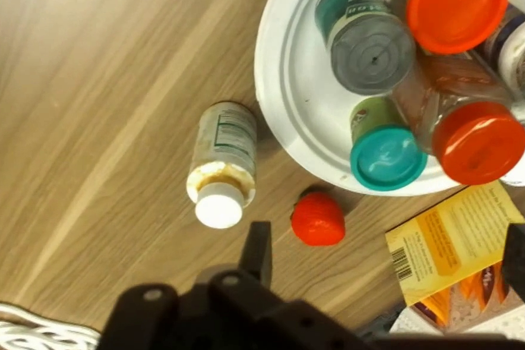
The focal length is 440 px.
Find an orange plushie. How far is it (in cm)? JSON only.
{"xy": [318, 219], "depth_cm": 34.0}
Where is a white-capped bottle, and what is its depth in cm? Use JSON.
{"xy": [227, 138], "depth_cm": 27.3}
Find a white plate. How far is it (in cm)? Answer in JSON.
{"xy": [296, 100], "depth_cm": 30.2}
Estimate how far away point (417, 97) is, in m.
0.25
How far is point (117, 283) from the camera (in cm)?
43.0
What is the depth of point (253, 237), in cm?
14.1
